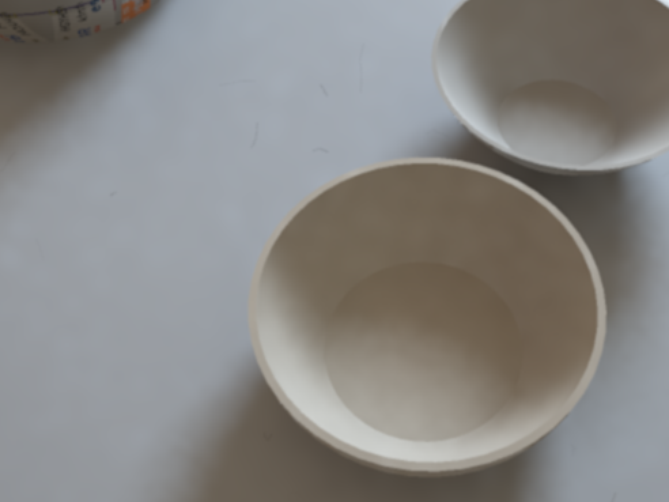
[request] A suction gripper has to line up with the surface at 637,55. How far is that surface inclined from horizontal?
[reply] Around 51°.
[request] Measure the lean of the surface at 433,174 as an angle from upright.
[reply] Around 10°.
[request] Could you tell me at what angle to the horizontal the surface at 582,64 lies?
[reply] Around 49°.
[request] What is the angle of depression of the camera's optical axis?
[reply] Around 57°.
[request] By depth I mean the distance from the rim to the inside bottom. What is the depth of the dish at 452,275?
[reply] Around 37 millimetres.
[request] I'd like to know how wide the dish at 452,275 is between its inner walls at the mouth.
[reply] Around 111 millimetres.
